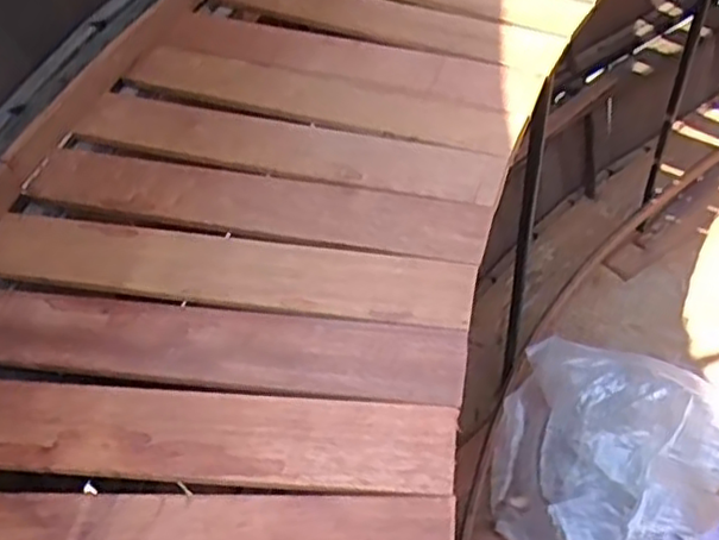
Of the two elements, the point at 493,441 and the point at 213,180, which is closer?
the point at 213,180

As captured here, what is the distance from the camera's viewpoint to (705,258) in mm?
1718

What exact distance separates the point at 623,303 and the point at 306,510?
1.316 metres

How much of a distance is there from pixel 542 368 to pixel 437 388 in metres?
0.851

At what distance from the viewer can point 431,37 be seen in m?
0.841

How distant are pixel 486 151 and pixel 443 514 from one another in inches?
13.78

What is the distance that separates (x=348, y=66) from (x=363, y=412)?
1.340 ft

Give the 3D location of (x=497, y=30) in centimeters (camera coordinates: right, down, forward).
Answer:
(14.9, -25.9, 83.4)

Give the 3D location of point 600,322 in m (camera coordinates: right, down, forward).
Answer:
(0.514, 0.113, 1.631)

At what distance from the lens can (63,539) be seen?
1.641 ft

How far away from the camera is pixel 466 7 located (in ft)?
2.887

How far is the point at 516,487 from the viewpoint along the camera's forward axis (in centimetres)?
136.0

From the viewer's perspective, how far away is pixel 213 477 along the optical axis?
1.708 feet

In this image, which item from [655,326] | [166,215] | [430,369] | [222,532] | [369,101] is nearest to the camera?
[222,532]

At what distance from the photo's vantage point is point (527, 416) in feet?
4.495

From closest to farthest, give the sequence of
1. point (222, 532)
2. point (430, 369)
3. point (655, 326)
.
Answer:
point (222, 532) → point (430, 369) → point (655, 326)

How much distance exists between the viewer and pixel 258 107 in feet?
2.619

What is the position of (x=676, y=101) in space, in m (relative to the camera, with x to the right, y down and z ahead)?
(0.811, -0.430, 1.945)

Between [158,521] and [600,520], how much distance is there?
0.936m

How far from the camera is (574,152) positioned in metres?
1.780

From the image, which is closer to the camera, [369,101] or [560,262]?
[369,101]

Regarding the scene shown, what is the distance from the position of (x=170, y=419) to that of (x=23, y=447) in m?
0.101

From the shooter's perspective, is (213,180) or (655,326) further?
(655,326)
